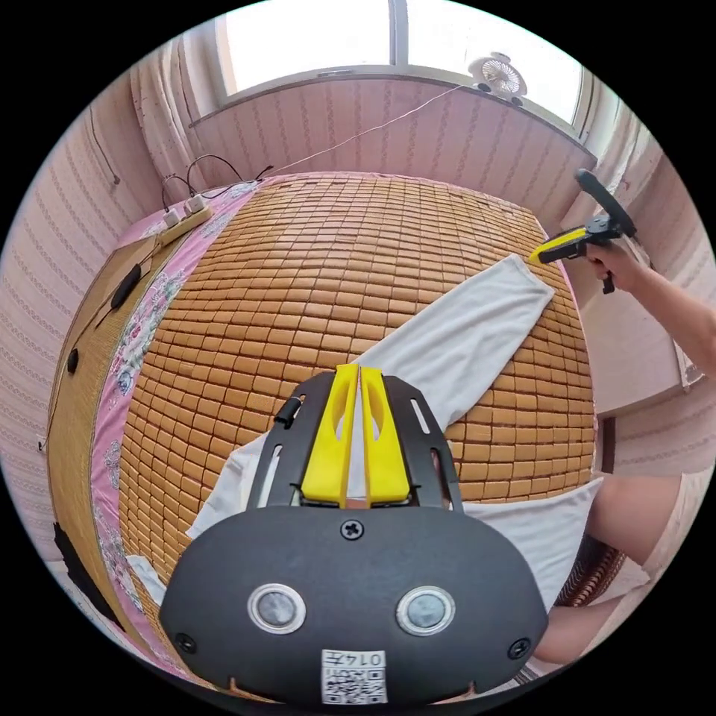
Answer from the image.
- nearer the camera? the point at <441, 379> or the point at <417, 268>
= point at <441, 379>
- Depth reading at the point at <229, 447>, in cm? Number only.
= 27.6
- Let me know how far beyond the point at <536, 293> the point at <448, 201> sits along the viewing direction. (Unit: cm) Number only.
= 14.0
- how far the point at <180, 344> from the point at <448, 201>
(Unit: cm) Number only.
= 82.3
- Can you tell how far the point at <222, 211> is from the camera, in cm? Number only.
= 54.3
